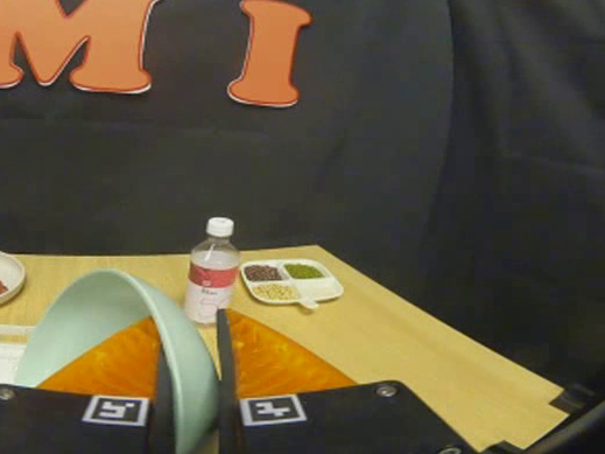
Along the camera's viewing axis, the wooden table near [421, 353] is 52.5cm out.
Along the camera's viewing axis, point [50, 217] is 57.1cm out.
Of point [289, 51] and point [34, 117], the more distant from the viewpoint is point [289, 51].
Point [321, 312] is at a depth of 59.8cm.
As the crow flies, point [449, 358] to the wooden table near [421, 353] is 4.9cm.
